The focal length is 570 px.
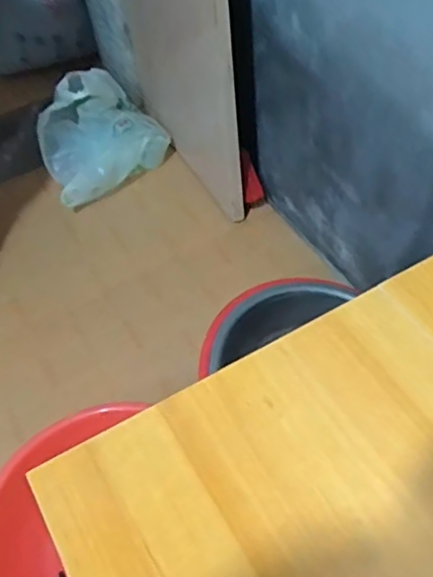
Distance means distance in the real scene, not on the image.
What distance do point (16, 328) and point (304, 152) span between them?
649mm

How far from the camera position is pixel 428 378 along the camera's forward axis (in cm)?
39.9

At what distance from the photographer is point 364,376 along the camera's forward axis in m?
0.404

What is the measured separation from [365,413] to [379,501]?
63mm

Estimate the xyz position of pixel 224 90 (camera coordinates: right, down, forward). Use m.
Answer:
(0.016, -0.347, 1.039)

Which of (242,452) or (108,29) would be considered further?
(108,29)

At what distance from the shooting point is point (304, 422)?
1.267 feet

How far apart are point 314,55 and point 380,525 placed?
795 millimetres

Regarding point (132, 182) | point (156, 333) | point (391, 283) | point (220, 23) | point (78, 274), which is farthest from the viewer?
point (132, 182)

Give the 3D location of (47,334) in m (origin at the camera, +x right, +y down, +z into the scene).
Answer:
(-0.324, 0.092, 1.122)

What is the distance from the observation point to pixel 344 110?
904 mm

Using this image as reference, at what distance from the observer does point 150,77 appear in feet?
4.632

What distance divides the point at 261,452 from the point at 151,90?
122.4cm

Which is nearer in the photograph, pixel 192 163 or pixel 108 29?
pixel 192 163

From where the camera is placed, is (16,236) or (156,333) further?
(16,236)

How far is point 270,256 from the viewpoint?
1214 mm

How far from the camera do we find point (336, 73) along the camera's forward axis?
89.5 centimetres

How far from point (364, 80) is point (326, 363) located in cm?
55.7

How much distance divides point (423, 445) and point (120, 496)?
202 millimetres

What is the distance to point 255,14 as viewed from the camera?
1013mm

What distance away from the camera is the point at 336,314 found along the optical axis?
439 mm

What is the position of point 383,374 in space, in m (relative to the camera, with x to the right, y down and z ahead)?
(0.122, 0.063, 0.404)

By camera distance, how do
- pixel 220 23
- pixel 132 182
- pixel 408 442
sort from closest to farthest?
1. pixel 408 442
2. pixel 220 23
3. pixel 132 182
